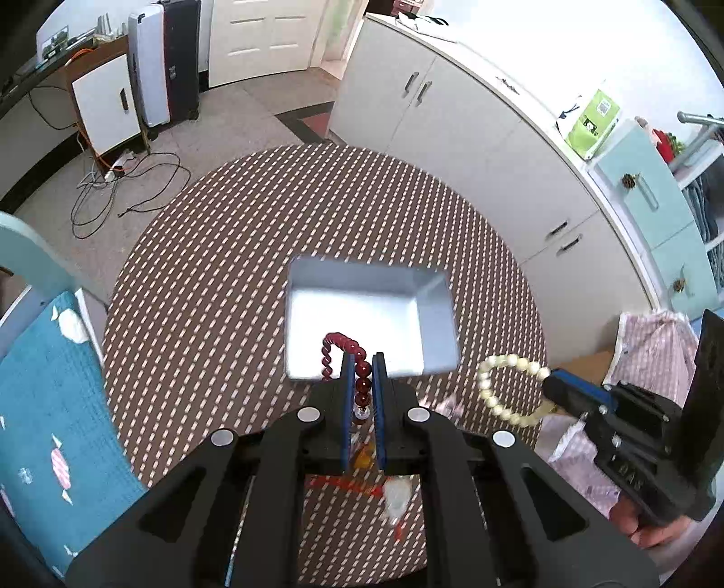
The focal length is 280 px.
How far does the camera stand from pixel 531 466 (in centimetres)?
5.1

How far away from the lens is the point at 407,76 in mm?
822

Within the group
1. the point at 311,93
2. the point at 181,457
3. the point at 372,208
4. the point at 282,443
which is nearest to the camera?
the point at 282,443

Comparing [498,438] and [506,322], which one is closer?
[498,438]

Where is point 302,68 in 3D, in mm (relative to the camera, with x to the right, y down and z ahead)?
(-487, -1816, 1674)

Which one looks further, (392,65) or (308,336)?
(392,65)

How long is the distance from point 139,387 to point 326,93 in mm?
2093

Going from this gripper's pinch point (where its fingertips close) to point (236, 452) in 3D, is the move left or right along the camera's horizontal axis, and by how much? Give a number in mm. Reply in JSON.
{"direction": "left", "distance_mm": 34}

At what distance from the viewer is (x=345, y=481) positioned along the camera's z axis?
216mm

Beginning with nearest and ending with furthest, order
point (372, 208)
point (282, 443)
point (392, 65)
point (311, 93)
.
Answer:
point (282, 443) → point (372, 208) → point (392, 65) → point (311, 93)

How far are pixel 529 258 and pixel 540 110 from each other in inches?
24.40

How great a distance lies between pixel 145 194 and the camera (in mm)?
923

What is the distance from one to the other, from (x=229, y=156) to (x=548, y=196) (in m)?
1.384

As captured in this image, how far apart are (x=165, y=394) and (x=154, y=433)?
4.2 centimetres

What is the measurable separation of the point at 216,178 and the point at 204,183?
0.057 feet

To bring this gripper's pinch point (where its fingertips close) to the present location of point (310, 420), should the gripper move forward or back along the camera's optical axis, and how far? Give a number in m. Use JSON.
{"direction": "back", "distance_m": 0.056}

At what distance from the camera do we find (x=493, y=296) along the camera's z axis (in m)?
0.355

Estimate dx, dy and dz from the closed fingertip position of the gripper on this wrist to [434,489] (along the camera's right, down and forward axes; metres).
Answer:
(0.017, 0.010, -0.080)

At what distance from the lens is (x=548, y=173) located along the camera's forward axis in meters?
0.686

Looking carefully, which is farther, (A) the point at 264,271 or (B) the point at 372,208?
(B) the point at 372,208

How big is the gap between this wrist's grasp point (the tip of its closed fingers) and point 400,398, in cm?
4.3

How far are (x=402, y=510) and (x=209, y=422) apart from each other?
0.202 meters

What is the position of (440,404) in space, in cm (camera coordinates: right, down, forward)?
(8.3, 11.8, 27.1)

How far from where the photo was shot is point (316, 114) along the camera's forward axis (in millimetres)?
1472

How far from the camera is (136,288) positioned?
21.7 centimetres

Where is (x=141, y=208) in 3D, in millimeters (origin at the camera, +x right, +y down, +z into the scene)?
(-969, -374, 896)

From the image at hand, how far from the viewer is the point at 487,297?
350 millimetres
